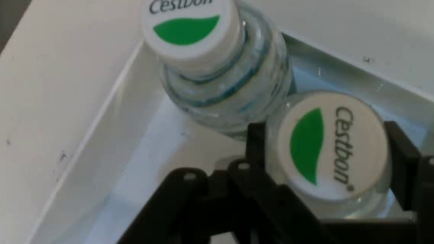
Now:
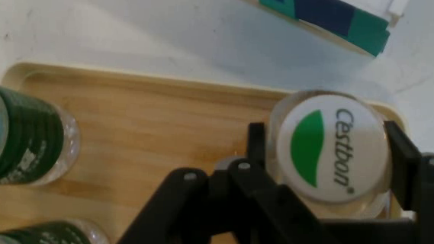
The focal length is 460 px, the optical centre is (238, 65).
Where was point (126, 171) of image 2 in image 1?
out of view
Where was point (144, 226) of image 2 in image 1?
on the gripper
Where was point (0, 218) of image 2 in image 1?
out of view
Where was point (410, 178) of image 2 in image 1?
on the gripper
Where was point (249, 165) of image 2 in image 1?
on the gripper
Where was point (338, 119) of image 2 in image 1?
moved
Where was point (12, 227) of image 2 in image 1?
out of view
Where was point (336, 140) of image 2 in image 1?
moved
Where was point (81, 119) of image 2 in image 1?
out of view
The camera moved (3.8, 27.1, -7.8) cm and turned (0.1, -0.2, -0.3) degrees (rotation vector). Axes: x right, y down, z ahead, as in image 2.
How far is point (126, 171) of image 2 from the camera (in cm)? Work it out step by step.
In image 1: out of view, so can't triangulate
Depth by eye ≈ 33.8 cm
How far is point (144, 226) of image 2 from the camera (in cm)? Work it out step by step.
In image 1: it moves with the camera, so can't triangulate
Depth by eye ≈ 11.0 cm
